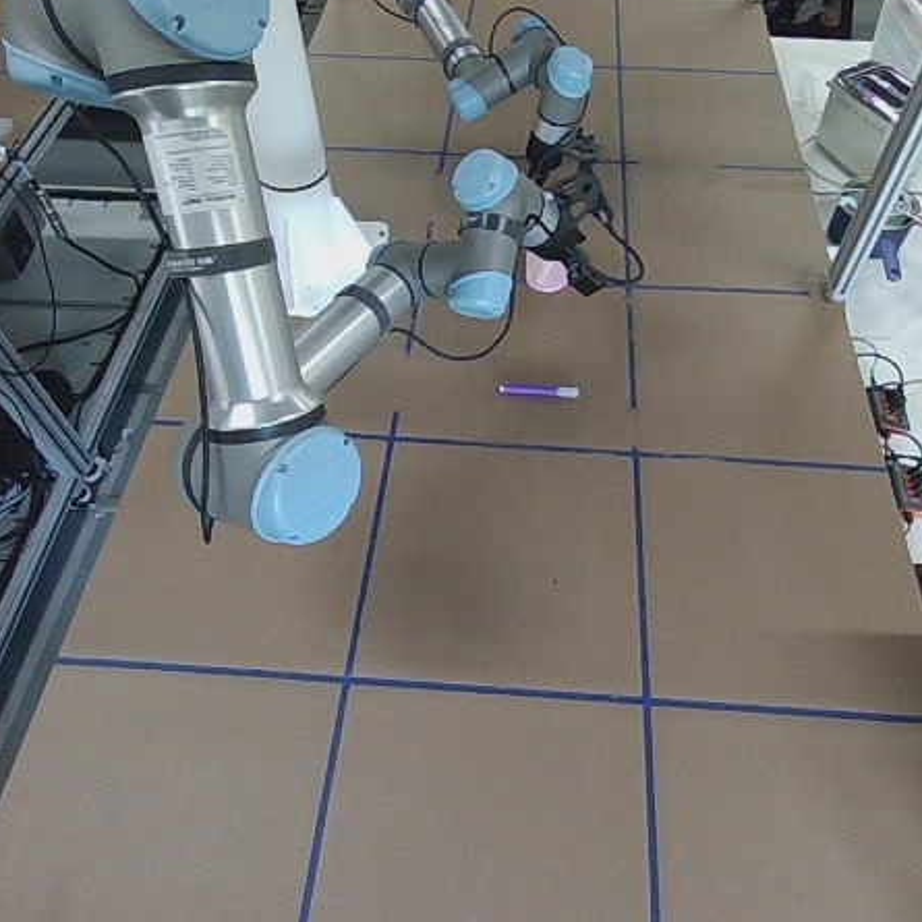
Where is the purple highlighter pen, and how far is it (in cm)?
(529, 390), 130.7 cm
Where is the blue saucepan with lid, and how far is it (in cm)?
(894, 228), 164.2 cm
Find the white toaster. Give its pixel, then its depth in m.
(865, 102), 1.769 m
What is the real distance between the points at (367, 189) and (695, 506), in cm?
99.1
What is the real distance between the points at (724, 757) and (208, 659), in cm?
69.3
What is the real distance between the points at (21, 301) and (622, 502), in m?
2.245
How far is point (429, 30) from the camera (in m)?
1.460
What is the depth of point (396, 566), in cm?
112.5
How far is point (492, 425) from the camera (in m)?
1.273
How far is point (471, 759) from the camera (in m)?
0.969
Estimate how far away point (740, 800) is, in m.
0.939
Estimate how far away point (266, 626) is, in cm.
106.8
